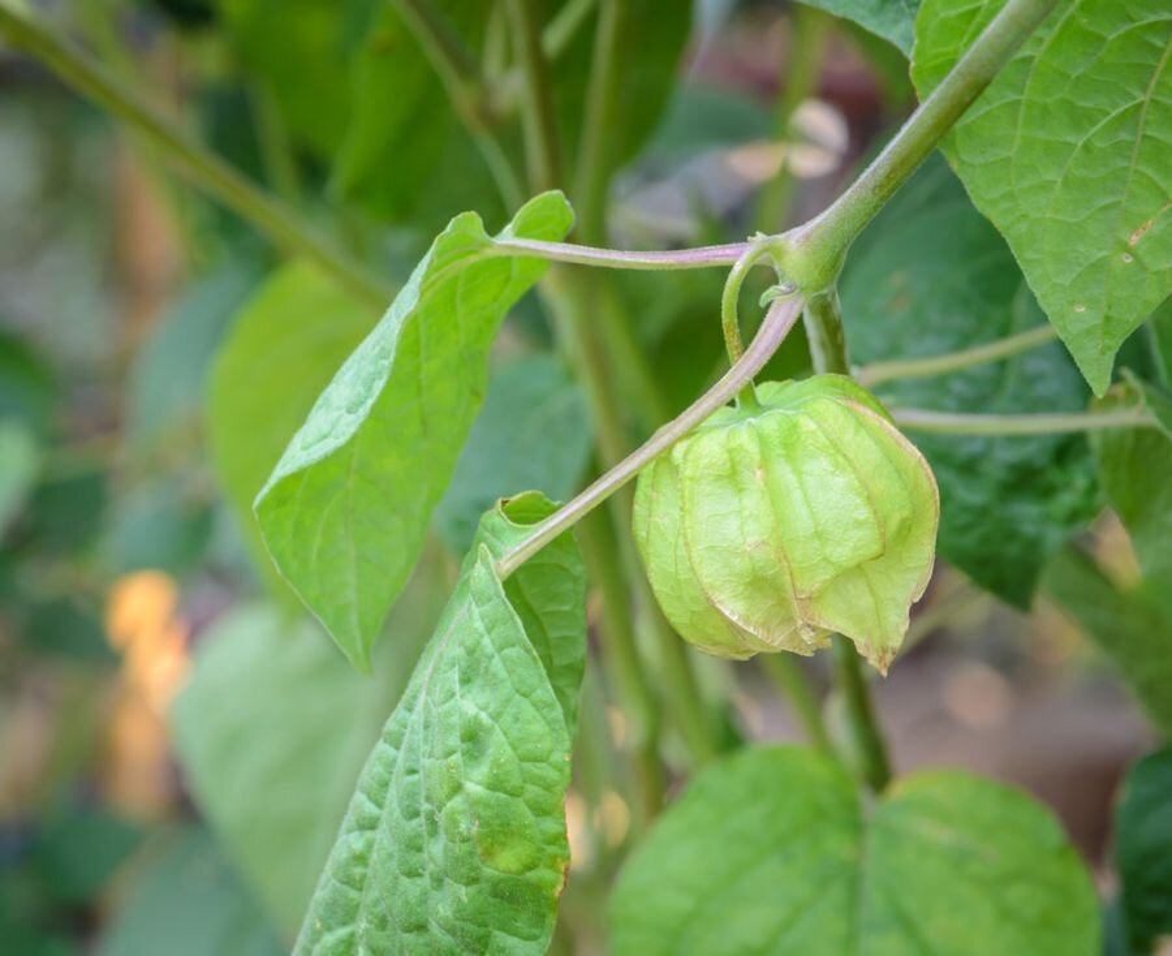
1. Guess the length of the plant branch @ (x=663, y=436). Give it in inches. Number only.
1.6
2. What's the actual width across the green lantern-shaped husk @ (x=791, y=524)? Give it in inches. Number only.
1.2
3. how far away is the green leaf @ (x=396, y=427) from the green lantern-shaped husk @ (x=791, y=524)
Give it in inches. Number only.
2.2
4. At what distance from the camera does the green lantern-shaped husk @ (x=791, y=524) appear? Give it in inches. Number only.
8.2
